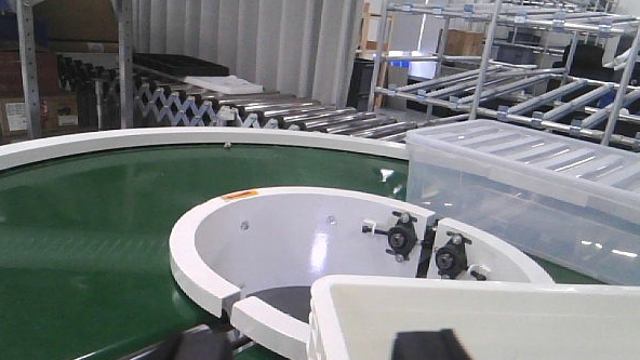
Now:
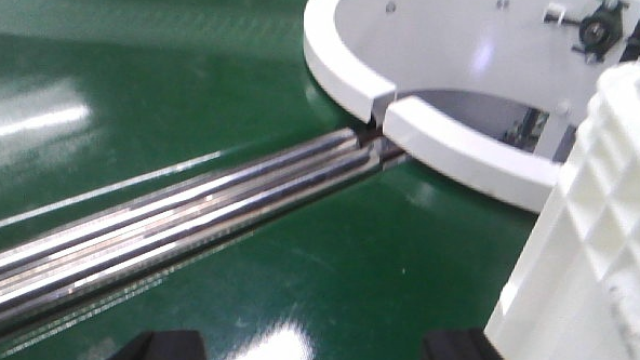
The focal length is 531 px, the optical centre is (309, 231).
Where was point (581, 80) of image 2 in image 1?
[397, 273]
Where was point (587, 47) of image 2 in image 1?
[395, 249]
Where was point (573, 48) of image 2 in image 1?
[386, 250]
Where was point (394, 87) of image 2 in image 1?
[238, 288]
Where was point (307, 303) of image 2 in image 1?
out of view
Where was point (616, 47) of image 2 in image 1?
[415, 248]
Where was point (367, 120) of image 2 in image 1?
[219, 316]
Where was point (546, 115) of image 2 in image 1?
hidden
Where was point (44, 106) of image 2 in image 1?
out of view
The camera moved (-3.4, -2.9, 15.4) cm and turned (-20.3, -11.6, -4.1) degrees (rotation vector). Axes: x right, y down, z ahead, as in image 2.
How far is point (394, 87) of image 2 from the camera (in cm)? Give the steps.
Match in image 1: (238, 288)
Lens distortion: small
Corrected for the turn = (238, 288) rotated by (20.3, 11.6, 4.1) degrees = (350, 95)
Shift in x = 350 - 394 = -44 px
Pixels from centre = 350 - 309 = 41 px
Depth = (focal length * move right - pixels from centre * move ahead) / shift = (531 * (-3.4) - 41 * 15.4) / (-44) = (-1805.4 - 631.4) / (-44) = -2436.8 / (-44) = 55.4 cm
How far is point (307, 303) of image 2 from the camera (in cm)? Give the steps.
Match in image 1: out of view, so can't triangulate
Estimated depth ~ 40.6 cm
